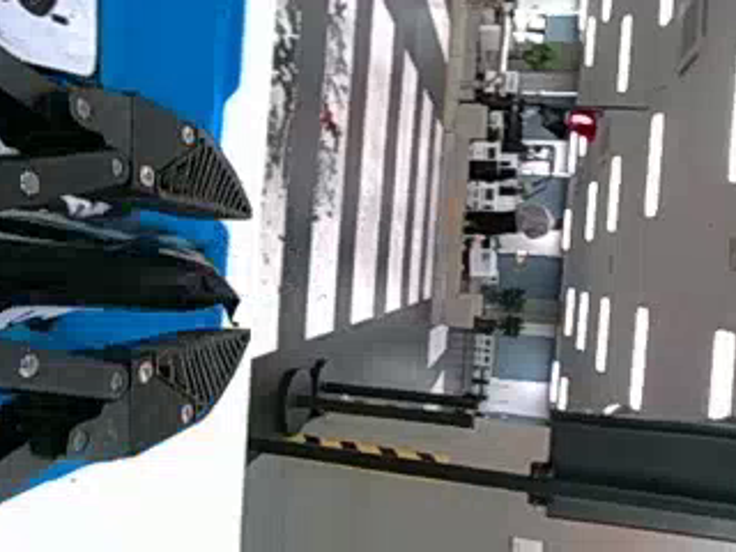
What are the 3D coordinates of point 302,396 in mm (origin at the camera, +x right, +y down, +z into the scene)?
(-305, 575, 2402)

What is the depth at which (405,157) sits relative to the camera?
430.0cm

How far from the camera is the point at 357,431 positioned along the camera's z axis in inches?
97.01

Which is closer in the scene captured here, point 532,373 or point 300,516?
point 300,516

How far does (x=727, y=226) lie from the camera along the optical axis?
141.95 inches

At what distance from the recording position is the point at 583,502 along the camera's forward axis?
1.36 metres

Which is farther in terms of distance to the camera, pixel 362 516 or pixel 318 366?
pixel 318 366

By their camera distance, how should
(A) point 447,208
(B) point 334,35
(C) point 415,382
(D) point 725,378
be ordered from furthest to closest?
(A) point 447,208
(C) point 415,382
(D) point 725,378
(B) point 334,35

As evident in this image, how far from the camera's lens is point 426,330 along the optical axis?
19.226ft

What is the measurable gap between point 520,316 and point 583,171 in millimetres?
2916

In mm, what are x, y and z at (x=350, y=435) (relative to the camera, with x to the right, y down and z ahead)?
(-79, 781, 2445)

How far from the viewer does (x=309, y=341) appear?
2555mm

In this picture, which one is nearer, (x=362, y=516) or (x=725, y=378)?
(x=362, y=516)

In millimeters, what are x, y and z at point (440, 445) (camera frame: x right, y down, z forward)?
(347, 803, 2343)

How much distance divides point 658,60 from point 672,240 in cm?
242.2

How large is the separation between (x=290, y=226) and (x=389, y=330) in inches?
82.23

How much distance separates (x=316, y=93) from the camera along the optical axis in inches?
95.28

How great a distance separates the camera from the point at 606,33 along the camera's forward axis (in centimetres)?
823.5

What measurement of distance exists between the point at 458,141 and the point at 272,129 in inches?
182.96

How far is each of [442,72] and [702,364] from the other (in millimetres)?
4022

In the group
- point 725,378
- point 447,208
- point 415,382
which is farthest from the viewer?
point 447,208

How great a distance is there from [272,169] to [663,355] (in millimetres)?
4552

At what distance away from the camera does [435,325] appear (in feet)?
20.82
